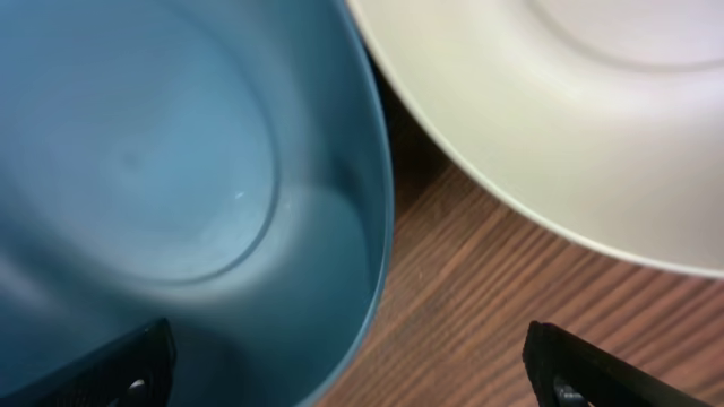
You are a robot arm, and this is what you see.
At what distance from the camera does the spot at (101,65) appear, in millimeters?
129 millimeters

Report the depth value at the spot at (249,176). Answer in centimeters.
14 centimeters

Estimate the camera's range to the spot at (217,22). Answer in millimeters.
118 millimeters

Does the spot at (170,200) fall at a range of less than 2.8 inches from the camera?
nope

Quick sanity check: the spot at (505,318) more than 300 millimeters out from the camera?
nope

